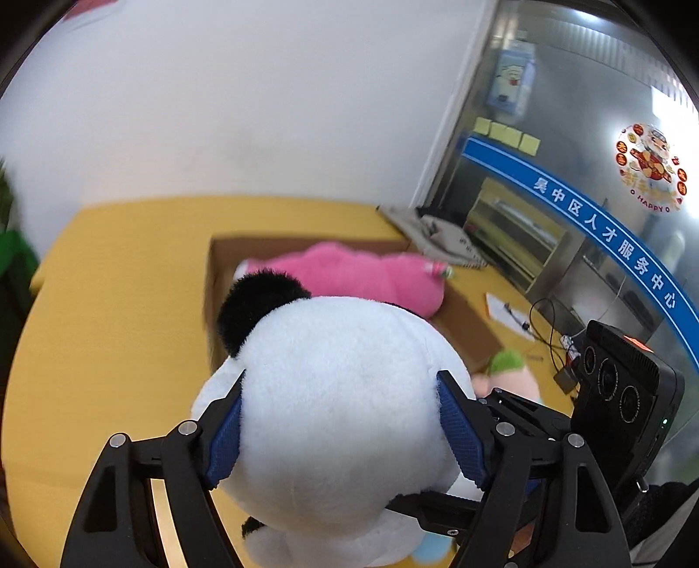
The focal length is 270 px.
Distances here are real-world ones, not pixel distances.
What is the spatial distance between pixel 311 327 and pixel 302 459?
2.07 inches

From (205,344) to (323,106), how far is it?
77.8 cm

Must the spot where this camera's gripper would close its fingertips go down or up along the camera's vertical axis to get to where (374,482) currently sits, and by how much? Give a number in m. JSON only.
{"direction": "down", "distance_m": 0.037}

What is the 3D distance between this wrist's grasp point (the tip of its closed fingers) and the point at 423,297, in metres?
0.346

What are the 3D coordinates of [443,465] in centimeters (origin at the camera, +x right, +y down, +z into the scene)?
(4.3, 7.3, 9.5)

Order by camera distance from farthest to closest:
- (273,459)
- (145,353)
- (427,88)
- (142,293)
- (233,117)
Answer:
1. (427,88)
2. (233,117)
3. (142,293)
4. (145,353)
5. (273,459)

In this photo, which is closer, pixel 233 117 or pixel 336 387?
pixel 336 387

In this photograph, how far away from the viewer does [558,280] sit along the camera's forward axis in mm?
731

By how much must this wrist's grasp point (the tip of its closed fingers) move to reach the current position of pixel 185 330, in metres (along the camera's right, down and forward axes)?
(-0.242, 0.014, 0.223)

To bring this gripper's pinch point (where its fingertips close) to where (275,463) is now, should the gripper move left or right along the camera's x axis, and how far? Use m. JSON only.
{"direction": "left", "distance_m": 0.025}

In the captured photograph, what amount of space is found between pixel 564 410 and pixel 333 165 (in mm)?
1022

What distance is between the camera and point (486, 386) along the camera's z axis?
360 millimetres

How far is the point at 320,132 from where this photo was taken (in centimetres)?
76.0

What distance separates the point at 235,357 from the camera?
0.109 m

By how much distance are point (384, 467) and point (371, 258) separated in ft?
1.291

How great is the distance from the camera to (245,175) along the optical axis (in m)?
0.753

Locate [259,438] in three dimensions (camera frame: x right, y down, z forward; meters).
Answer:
(-0.032, 0.051, 0.086)

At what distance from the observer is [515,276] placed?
887 mm

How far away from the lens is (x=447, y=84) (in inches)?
30.39

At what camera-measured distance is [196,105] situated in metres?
0.522

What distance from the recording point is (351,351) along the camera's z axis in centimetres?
10.2

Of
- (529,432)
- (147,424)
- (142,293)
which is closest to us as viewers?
(529,432)

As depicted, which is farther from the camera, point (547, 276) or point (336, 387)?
point (547, 276)

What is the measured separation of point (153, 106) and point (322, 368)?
2.788 ft

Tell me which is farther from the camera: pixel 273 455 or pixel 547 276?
pixel 547 276

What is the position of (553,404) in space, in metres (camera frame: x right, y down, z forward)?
(0.483, 0.245, 0.447)
